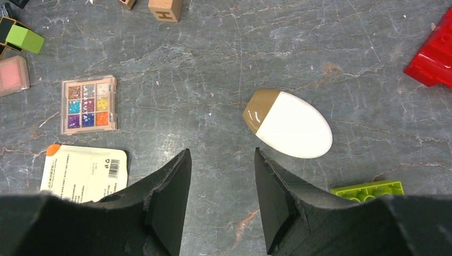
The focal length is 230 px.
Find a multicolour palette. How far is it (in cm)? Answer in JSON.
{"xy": [88, 116], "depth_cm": 29.1}
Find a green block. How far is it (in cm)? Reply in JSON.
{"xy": [22, 37], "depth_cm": 29.6}
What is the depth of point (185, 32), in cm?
29.7
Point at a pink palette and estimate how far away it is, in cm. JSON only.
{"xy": [14, 80], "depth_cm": 30.6}
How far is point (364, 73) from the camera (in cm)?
26.5
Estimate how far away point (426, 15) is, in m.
0.265
